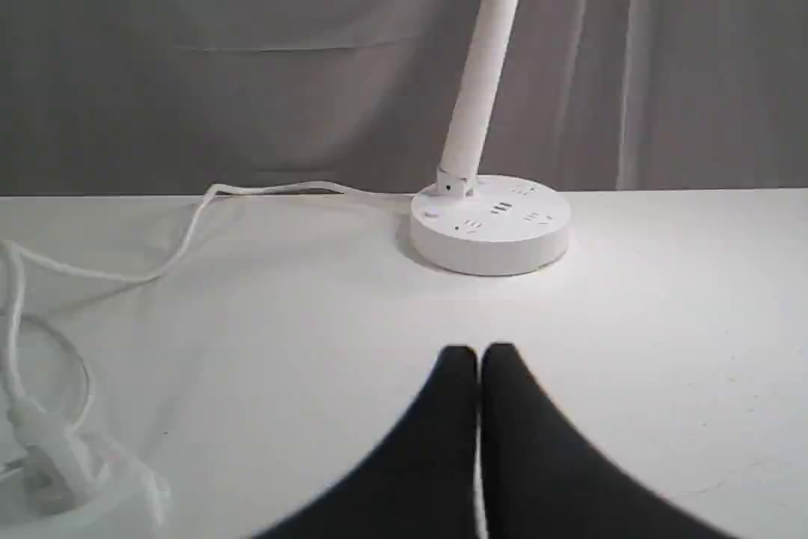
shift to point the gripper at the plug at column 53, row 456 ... 19.0 centimeters left and 13.2 centimeters down.
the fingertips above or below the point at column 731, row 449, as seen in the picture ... Above.
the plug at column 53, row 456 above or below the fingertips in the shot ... Below.
